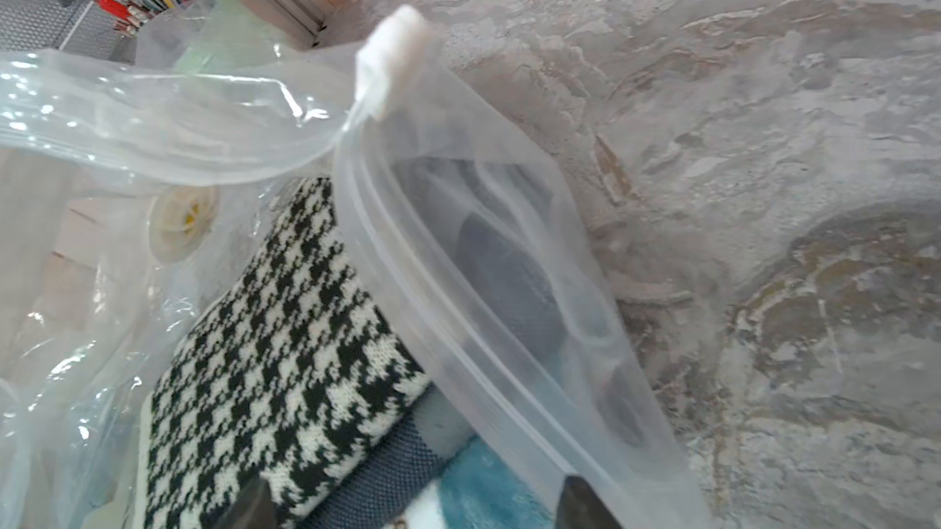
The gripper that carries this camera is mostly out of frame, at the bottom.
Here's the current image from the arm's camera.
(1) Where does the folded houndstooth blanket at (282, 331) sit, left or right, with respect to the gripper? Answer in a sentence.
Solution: In this image, the folded houndstooth blanket at (282, 331) sits on the gripper's left.
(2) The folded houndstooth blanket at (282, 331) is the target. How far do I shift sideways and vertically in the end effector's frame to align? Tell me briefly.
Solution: You'd move 7.8 cm to the left and 10.2 cm down.
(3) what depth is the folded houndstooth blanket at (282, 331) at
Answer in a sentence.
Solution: From the lens, the folded houndstooth blanket at (282, 331) is about 29.6 cm away.
